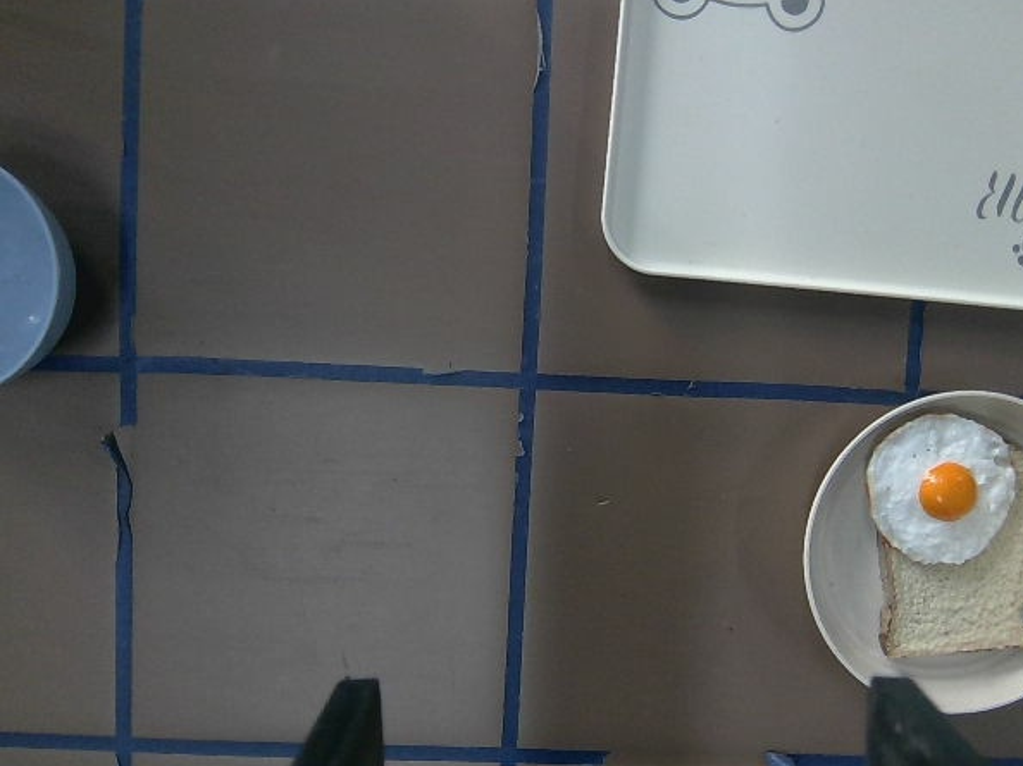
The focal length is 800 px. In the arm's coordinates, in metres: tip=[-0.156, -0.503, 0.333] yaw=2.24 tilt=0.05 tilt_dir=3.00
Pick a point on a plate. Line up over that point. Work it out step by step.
Plate: pixel (982, 680)
Spot straight below the gripper: (555, 467)
Offset right in the picture ≈ 0.267 m
Offset up in the picture ≈ -0.138 m
Picture right, in the arm's axes = (cos(yaw), sin(yaw)) = (cos(2.24), sin(2.24)) = (-0.620, 0.784)
Picture up, in the arm's axes = (-sin(yaw), cos(yaw)) = (-0.784, -0.620)
Move = offset right · picture right + offset up · picture up = 0.267 · (-0.620, 0.784) + (-0.138) · (-0.784, -0.620) = (-0.057, 0.295) m
New position = tip + move = (-0.156, -0.503) + (-0.057, 0.295) = (-0.213, -0.208) m
Length of the move = √((-0.057)² + 0.295²) = 0.300 m
Lined up before the move (within 0.02 m)? 0.300 ≥ 0.02, so no
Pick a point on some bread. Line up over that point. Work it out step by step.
Bread: pixel (942, 608)
Spot straight below the gripper: (555, 467)
Offset right in the picture ≈ 0.239 m
Offset up in the picture ≈ -0.090 m
Picture right, in the arm's axes = (cos(yaw), sin(yaw)) = (cos(2.24), sin(2.24)) = (-0.620, 0.784)
Picture up, in the arm's axes = (-sin(yaw), cos(yaw)) = (-0.784, -0.620)
Move = offset right · picture right + offset up · picture up = 0.239 · (-0.620, 0.784) + (-0.090) · (-0.784, -0.620) = (-0.078, 0.243) m
New position = tip + move = (-0.156, -0.503) + (-0.078, 0.243) = (-0.234, -0.260) m
Length of the move = √((-0.078)² + 0.243²) = 0.255 m
Lined up before the move (within 0.02 m)? 0.255 ≥ 0.02, so no
